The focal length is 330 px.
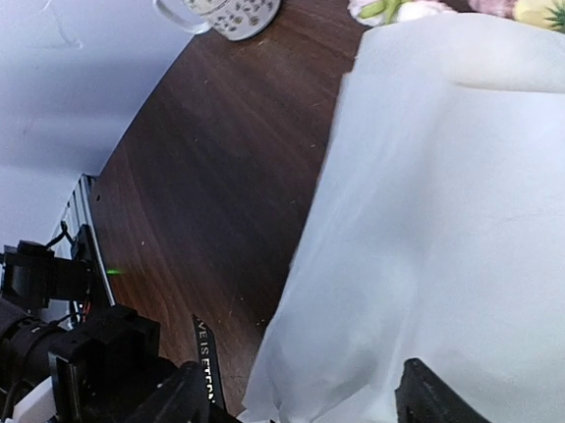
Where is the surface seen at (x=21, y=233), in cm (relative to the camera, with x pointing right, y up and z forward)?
(-55.4, -5.0, 55.6)

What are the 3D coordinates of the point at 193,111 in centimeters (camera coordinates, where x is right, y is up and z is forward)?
(-10.9, 12.1, 38.3)

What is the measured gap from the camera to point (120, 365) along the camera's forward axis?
13.9 cm

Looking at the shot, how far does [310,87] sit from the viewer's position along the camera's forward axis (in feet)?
0.950

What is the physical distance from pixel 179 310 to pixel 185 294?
19 millimetres

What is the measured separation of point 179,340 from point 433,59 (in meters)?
0.327

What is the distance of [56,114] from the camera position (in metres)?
0.452

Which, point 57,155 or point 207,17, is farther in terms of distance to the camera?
point 57,155

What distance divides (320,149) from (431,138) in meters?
0.145

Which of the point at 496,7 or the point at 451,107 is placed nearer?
the point at 451,107

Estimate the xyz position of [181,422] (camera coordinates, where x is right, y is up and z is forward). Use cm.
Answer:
(-2.9, -5.9, 7.8)

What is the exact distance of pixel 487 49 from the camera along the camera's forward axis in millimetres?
117

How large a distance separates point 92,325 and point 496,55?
0.225m

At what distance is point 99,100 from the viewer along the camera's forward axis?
48.0 cm

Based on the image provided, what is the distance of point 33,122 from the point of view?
1.432ft

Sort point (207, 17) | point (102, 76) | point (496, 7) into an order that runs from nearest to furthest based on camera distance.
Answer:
point (496, 7)
point (207, 17)
point (102, 76)

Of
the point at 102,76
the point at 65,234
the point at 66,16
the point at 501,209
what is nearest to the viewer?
the point at 501,209

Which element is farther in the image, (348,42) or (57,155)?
(57,155)

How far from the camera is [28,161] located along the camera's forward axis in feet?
1.554

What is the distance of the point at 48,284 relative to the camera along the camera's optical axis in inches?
14.37

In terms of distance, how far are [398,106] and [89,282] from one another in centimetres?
46.2

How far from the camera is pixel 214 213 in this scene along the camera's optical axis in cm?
32.3

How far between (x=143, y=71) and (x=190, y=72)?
0.446 ft
